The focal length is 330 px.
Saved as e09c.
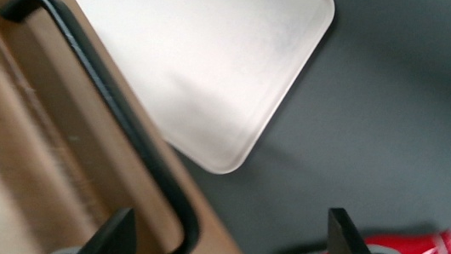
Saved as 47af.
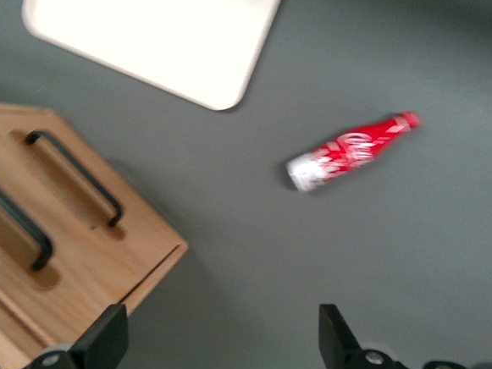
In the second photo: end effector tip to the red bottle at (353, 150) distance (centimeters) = 38.0
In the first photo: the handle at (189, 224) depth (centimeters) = 15.5
